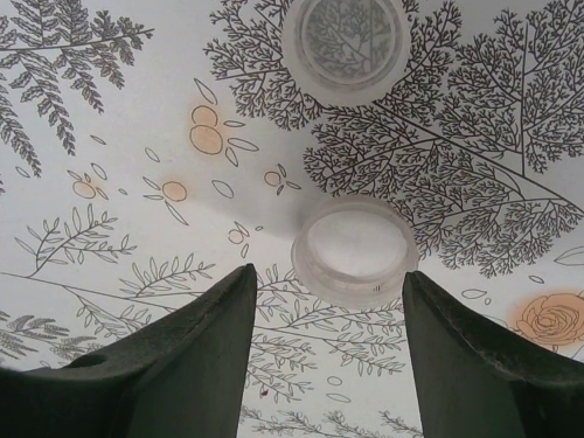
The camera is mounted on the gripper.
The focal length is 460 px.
* **gap fingertips the pale bottle cap @ (352, 248):** 1.9 cm
